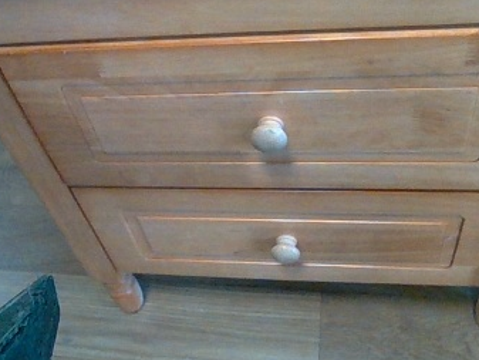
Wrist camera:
> Along the tool's pointing axis, how far past the tip is the drawer @ [394, 238], in cm?
Roughly 31.6cm ahead of the tips.
> Estimate the straight-line distance from the gripper tips to the round pale knob @ [286, 252]. Report lengths in cm.
I'd put it at 40.8cm.
> gripper to the drawer @ [394, 238]: go left or go right?
My answer: right.
